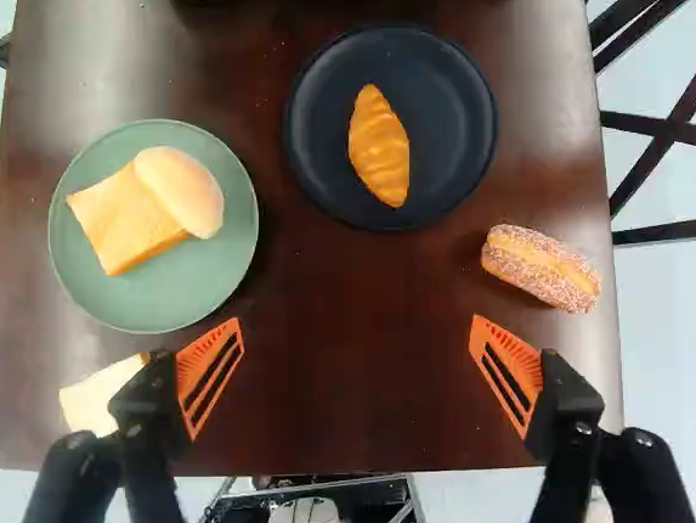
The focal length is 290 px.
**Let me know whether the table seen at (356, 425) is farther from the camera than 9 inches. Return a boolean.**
true

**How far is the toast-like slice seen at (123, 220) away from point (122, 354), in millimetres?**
about 165 millimetres

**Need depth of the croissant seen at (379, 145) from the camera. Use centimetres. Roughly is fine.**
about 32 centimetres

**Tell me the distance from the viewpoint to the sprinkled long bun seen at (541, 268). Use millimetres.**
about 295 millimetres

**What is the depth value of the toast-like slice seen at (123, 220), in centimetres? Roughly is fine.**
about 35 centimetres

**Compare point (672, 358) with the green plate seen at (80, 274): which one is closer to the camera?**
the green plate seen at (80, 274)

